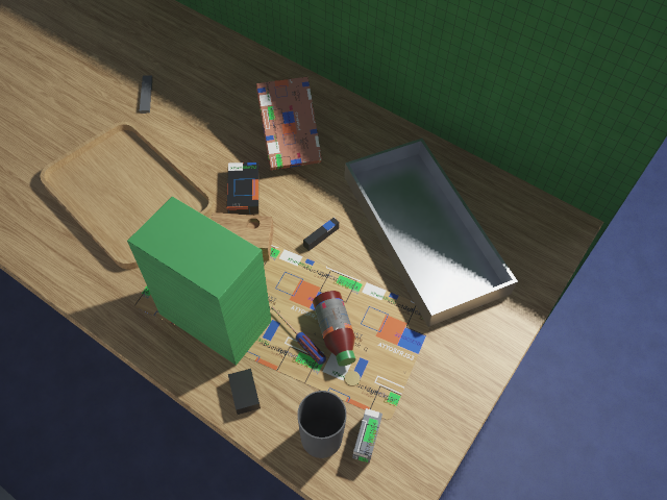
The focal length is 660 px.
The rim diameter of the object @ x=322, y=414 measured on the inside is 0.065 m.
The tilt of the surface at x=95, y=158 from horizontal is 0°.
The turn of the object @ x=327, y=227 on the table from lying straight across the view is 43°.
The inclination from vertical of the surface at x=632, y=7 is 0°.
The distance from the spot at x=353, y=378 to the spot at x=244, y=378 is 0.175 m.
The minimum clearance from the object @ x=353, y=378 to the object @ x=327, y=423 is 0.063 m.
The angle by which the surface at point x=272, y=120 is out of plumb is 58°.
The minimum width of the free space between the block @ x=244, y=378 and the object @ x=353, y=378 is 0.141 m.
